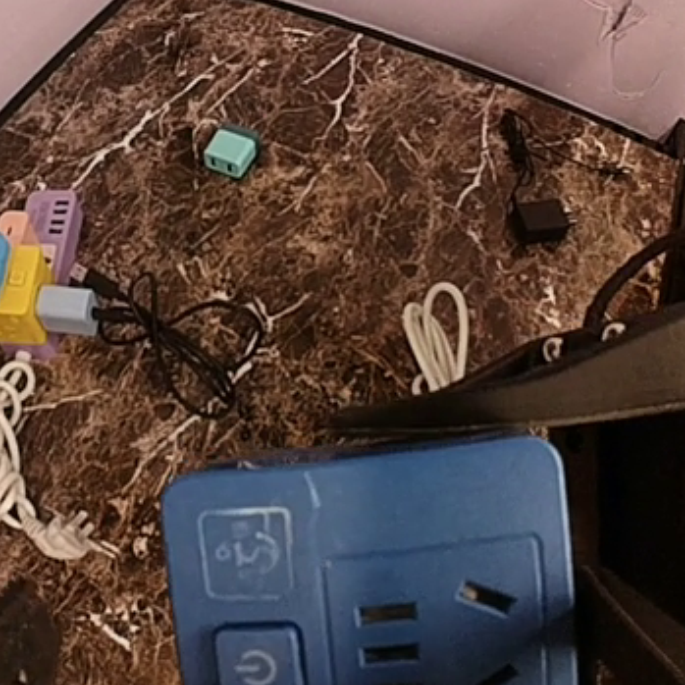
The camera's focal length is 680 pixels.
(1) Which side edge of the image is the yellow cube at (10, 322) not nearer to than the blue cube-shaped plug adapter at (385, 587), right or left? Return JSON.
Solution: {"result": "right"}
(2) Suppose a tracker confused the two and placed the yellow cube at (10, 322) at the blue cube-shaped plug adapter's location. In the image, is its error toward the right or left? Return JSON.
Solution: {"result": "right"}
(3) Pulled directly away from the camera, would the blue cube-shaped plug adapter lead the way ahead of the yellow cube at (10, 322)? Return JSON.
Solution: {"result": "no"}
